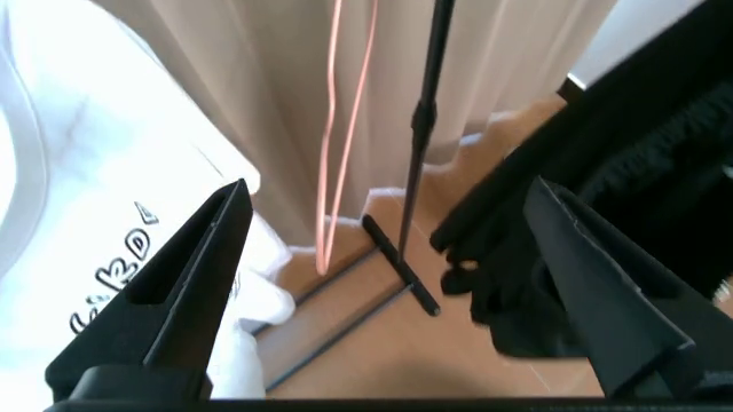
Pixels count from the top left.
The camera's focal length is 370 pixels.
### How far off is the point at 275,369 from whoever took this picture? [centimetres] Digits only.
112.0

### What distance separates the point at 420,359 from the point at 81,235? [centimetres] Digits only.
99.0

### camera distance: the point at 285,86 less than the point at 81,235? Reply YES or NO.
NO.

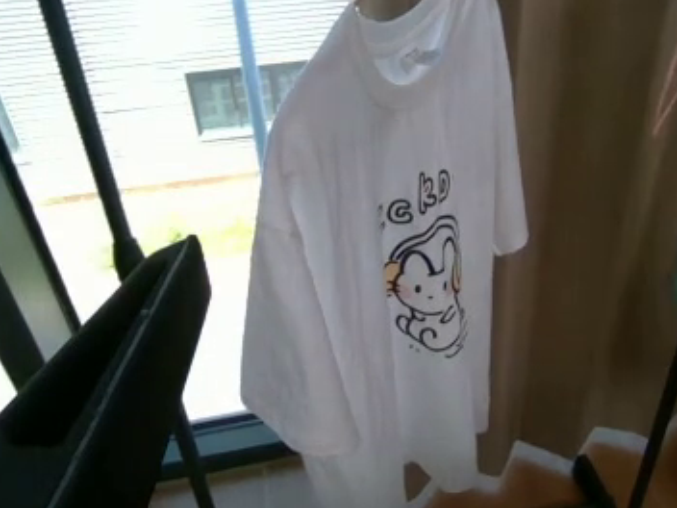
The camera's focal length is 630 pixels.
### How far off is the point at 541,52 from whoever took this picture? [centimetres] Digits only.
80.6

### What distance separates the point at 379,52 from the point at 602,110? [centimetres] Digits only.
49.6

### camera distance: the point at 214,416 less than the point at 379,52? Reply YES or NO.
NO.

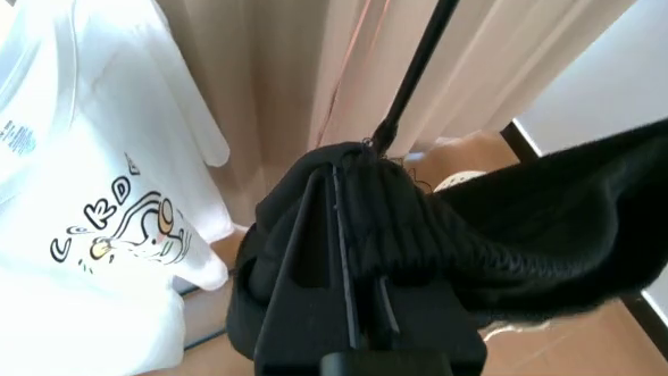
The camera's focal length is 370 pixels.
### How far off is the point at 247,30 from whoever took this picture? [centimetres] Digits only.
63.4

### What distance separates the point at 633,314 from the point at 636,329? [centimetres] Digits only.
5.4

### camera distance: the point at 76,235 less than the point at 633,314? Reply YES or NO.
YES.

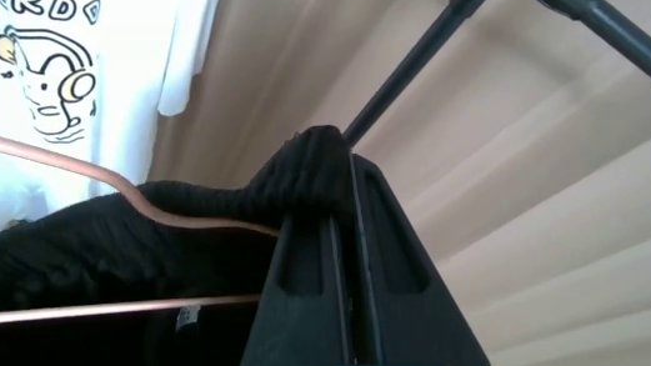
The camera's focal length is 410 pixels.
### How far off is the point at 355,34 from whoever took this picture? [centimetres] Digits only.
59.7

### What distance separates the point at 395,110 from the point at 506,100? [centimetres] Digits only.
19.4

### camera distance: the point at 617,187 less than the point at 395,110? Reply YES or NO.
YES.

